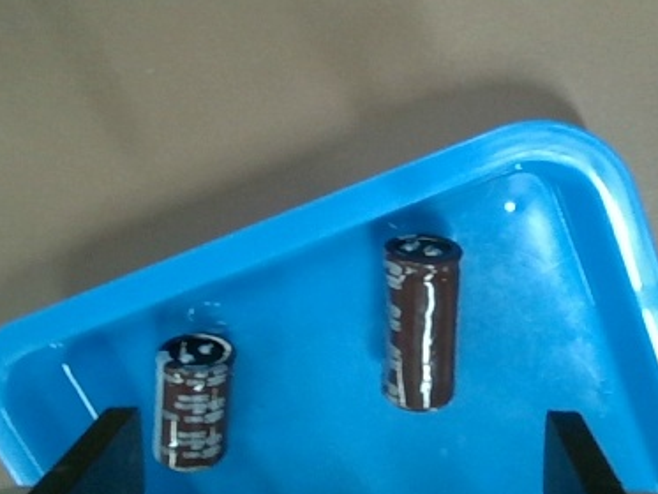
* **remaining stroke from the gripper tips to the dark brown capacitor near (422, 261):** 8.0 centimeters
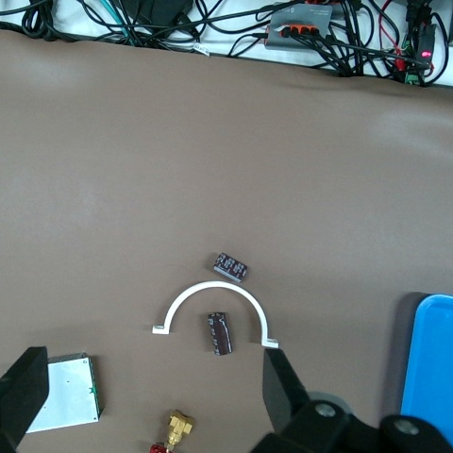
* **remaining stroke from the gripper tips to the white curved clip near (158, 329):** 41.5 centimeters
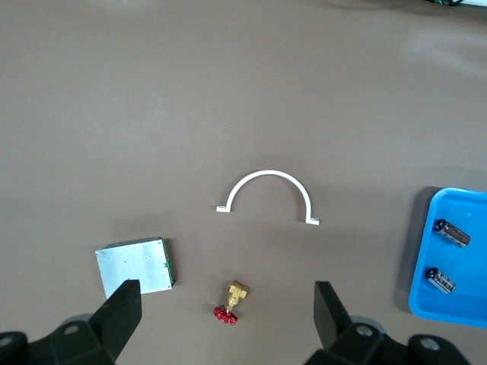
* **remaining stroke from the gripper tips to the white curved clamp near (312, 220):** 39.8 centimeters
